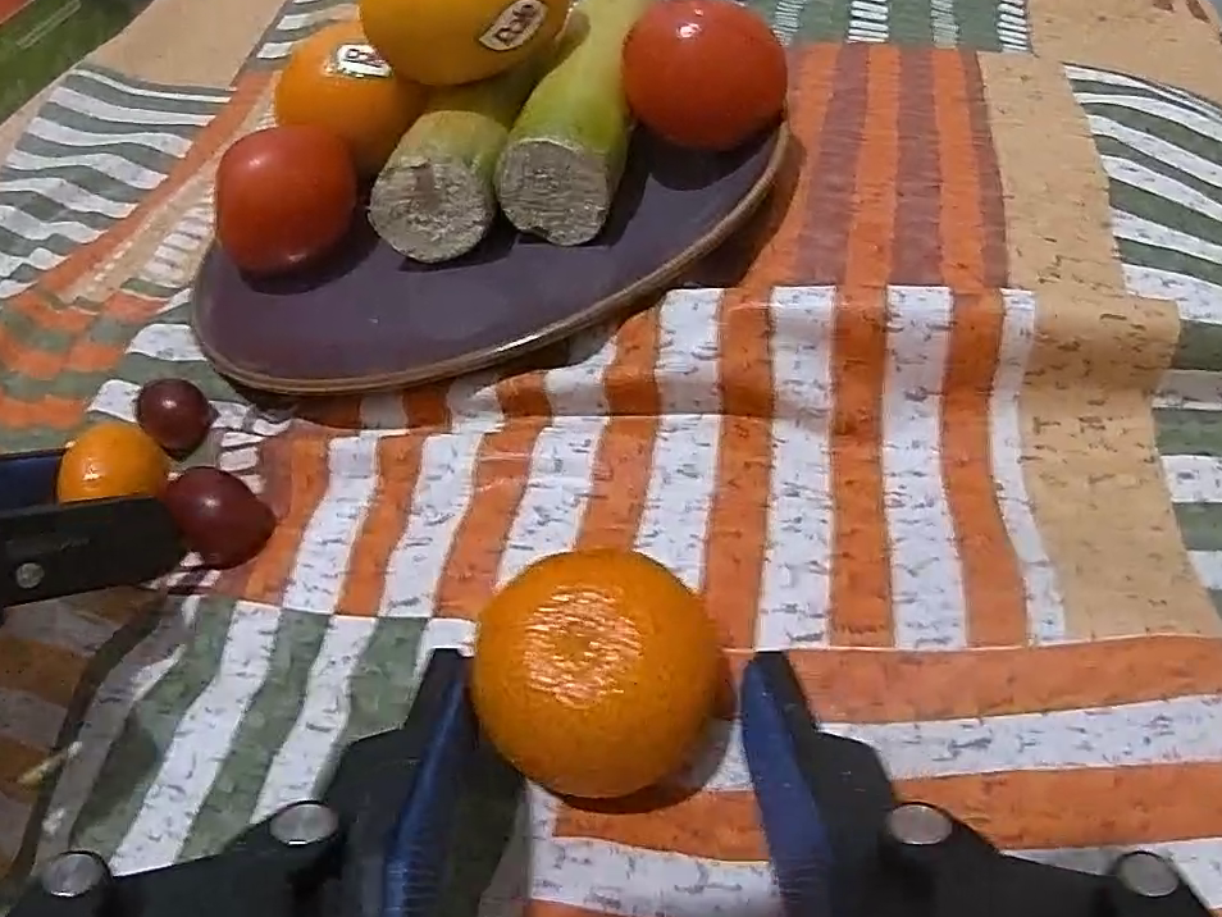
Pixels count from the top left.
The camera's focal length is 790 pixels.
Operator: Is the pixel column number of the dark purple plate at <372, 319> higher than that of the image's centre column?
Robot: No
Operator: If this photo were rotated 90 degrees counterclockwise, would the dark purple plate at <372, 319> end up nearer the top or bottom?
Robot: Bottom
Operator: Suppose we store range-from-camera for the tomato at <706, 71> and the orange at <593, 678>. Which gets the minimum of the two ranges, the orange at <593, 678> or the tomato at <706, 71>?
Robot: The orange
